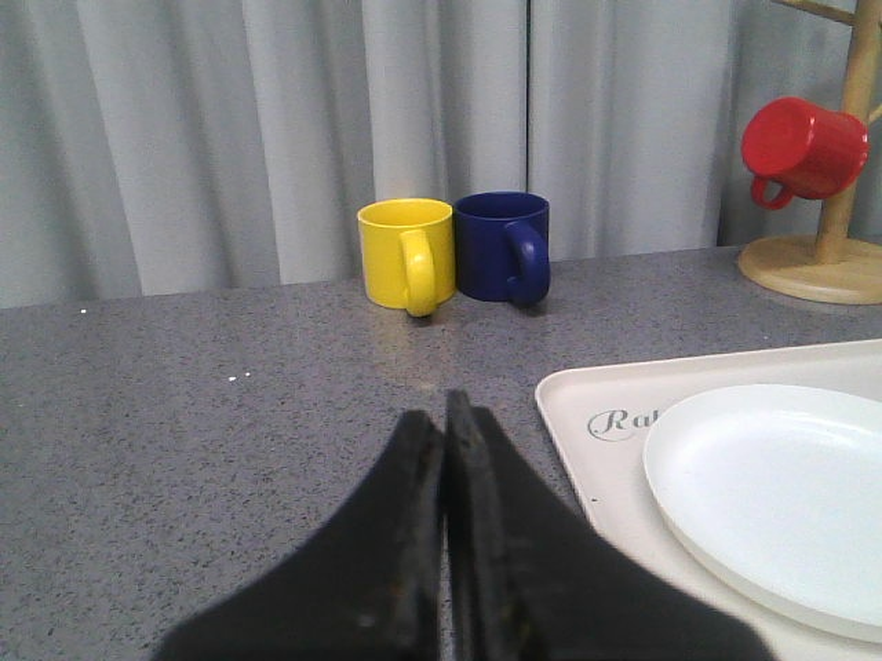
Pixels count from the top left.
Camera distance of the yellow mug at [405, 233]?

About 22.8 in.

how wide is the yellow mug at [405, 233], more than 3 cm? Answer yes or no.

yes

